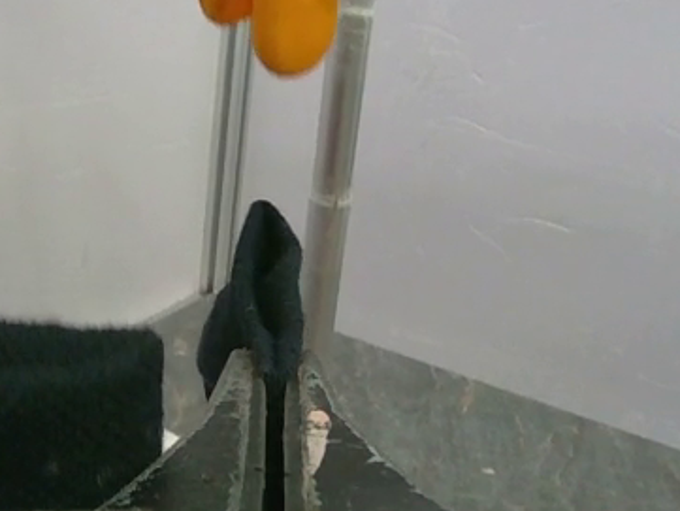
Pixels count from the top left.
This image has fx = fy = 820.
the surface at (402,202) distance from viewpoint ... 86 centimetres
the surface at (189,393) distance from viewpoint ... 72 centimetres
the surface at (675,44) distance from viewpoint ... 72 centimetres
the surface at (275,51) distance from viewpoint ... 12 centimetres
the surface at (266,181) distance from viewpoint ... 92 centimetres
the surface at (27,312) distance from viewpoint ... 71 centimetres
